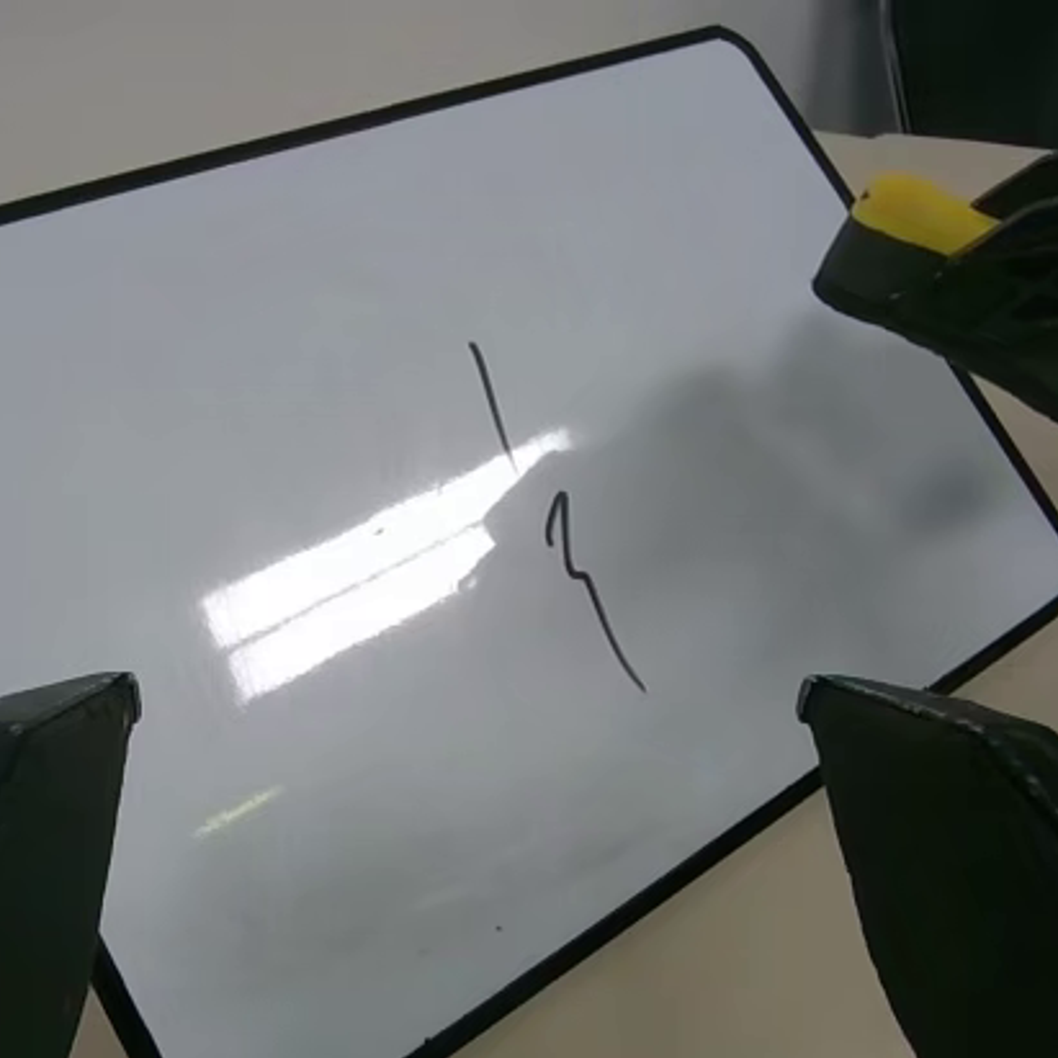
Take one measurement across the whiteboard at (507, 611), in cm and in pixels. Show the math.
True size ≈ 19.7 cm
Endpoints: (273, 139), (652, 902)
Size in the image = √((652 − 273)² + (902 − 139)²) = 852 px
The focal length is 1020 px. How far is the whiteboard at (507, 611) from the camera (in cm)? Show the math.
Depth = focal length × true size ÷ size in the image = 1020 × 19.7 ÷ 852 = 23.6 cm
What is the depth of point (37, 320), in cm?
21.1
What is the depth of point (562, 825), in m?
0.226
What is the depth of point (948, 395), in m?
0.298
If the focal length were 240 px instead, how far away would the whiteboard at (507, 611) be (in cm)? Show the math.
Depth = focal length × true size ÷ size in the image = 240 × 19.7 ÷ 852 = 5.5 cm
